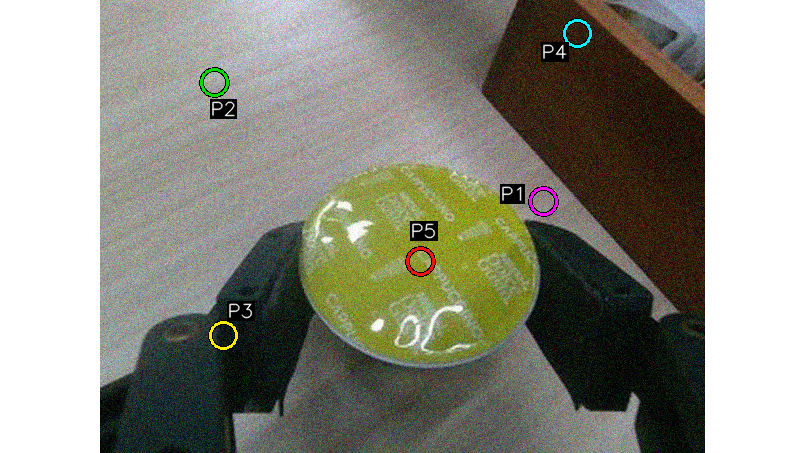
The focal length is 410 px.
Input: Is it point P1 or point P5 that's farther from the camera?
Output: point P1
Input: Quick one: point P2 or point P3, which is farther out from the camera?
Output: point P2
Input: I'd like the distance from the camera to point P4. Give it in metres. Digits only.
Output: 0.115
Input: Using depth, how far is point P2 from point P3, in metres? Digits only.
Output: 0.114
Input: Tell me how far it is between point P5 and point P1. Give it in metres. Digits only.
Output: 0.076
